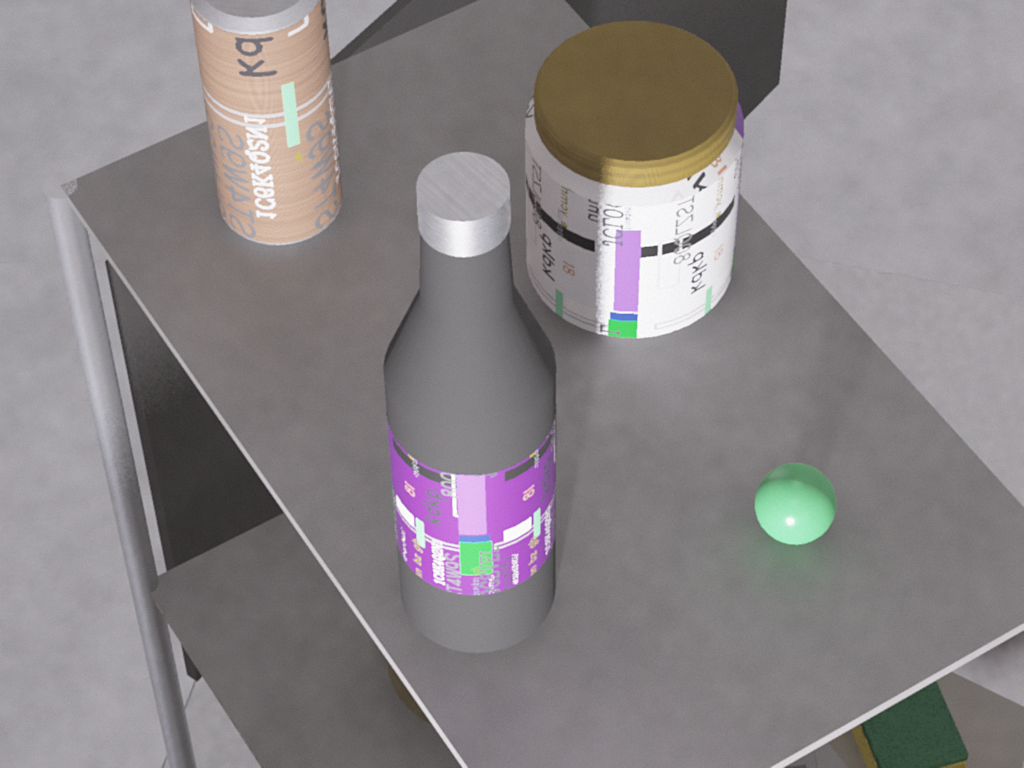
The z-distance from the camera to the surface at column 312, row 704 is 1.38m.
The range from the camera to the bottle near column 471, row 423 is 0.92m.
The depth of the ball near column 795, row 503 is 1.04m.
distance from the ball near column 795, row 503 to the jar near column 632, row 178 is roughly 0.14m
The distance from the camera to the surface at column 196, row 395 is 1.44m.
The z-distance from the camera to the surface at column 803, row 759 is 1.32m.
Going straight from the surface at column 770, row 117 to the bottle near column 471, row 423 covers 2.10m.
The depth of the surface at column 785, row 231 exceeds that of the surface at column 205, row 181 by 1.69m.
